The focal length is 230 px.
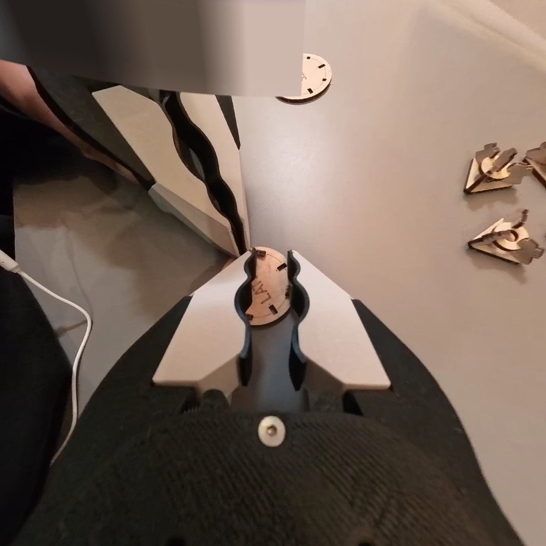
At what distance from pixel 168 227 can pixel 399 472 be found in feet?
0.596

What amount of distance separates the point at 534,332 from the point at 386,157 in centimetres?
14.0

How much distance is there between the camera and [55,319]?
163 millimetres

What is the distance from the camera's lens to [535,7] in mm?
171

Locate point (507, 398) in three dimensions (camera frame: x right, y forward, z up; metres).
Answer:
(0.124, 0.122, -0.066)

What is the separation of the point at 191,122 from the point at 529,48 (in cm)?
27.2

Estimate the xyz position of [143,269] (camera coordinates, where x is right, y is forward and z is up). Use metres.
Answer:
(-0.094, 0.166, 0.003)

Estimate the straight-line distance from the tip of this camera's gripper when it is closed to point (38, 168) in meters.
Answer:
0.230

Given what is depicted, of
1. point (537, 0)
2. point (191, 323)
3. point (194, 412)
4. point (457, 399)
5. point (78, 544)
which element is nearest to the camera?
point (78, 544)

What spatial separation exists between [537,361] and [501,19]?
27.5 cm

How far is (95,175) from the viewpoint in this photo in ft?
0.640

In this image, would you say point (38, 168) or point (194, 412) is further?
point (38, 168)

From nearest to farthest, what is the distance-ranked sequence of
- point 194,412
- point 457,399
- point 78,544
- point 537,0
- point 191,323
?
point 78,544, point 194,412, point 191,323, point 457,399, point 537,0

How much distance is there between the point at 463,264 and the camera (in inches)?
5.63

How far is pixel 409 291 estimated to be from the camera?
14.2cm

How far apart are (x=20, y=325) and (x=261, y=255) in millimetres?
168

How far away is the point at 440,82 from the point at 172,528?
0.285 m

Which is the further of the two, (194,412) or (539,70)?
(539,70)

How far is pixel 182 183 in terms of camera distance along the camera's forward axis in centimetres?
12.1

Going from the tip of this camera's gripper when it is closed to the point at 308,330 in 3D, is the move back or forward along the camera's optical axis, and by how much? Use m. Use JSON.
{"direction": "back", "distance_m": 0.074}

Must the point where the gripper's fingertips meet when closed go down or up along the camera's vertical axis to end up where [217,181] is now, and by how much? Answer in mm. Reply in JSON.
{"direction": "up", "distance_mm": 39}

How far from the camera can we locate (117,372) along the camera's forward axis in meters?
0.065

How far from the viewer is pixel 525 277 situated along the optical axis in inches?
5.38

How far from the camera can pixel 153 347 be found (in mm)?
73

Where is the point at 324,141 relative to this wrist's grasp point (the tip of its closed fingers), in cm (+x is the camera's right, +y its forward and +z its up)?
(4.0, 2.7, 8.8)

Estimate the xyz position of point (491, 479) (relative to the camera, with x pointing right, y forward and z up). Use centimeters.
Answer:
(10.8, 11.3, -10.2)

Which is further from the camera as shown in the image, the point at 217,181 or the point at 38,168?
the point at 38,168
